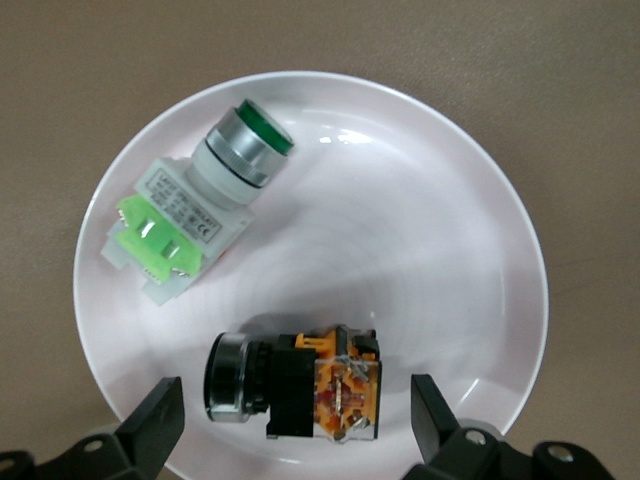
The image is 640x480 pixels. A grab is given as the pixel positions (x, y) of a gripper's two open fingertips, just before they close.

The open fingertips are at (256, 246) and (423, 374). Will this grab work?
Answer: No

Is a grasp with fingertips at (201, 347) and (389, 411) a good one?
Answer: Yes

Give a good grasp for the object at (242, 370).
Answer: [[291, 289], [320, 446]]

